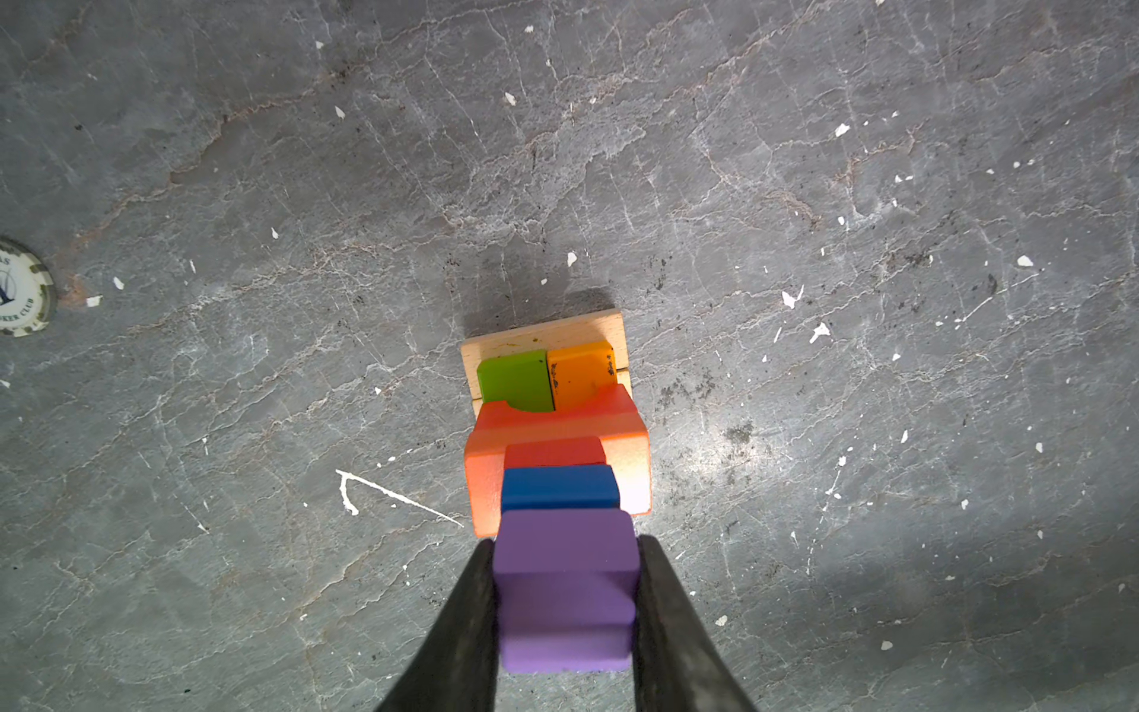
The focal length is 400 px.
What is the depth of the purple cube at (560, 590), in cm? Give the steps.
Real size ≈ 2.8 cm
Opposite edges: (498, 591), (635, 589)
Size in the image = sqrt((635 - 498)^2 + (591 - 589)^2) = 137 px
Depth = focal length * real size / size in the image = 400 * 2.8 / 137 = 8.2 cm
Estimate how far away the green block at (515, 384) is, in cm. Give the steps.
Real size ≈ 2.9 cm
Opposite edges: (480, 389), (548, 380)
Size in the image = sqrt((548 - 480)^2 + (389 - 380)^2) = 69 px
Depth = focal length * real size / size in the image = 400 * 2.9 / 69 = 16.8 cm
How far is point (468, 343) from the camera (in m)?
0.181
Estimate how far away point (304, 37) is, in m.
0.164
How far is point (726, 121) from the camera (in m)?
0.182
